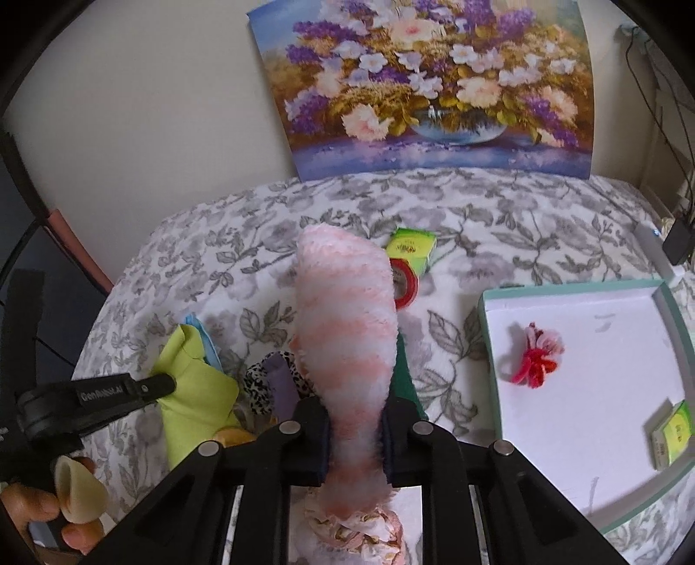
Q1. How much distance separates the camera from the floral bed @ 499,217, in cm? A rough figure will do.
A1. From where the picture was taken, the floral bed @ 499,217 is about 31 centimeters away.

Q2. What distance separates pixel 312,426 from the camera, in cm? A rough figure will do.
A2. The scene depth at pixel 312,426 is 8 centimeters.

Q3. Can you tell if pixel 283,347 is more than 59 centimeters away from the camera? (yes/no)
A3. No

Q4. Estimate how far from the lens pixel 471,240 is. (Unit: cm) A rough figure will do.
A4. The depth of pixel 471,240 is 30 centimeters.

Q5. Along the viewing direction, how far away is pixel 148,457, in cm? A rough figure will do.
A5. From the viewpoint of this photo, pixel 148,457 is 22 centimeters away.

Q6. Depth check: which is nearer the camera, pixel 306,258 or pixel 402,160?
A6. Of pixel 402,160 and pixel 306,258, the one nearer the lens is pixel 306,258.

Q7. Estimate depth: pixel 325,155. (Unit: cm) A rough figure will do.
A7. Measured from the camera, pixel 325,155 is 44 centimeters away.

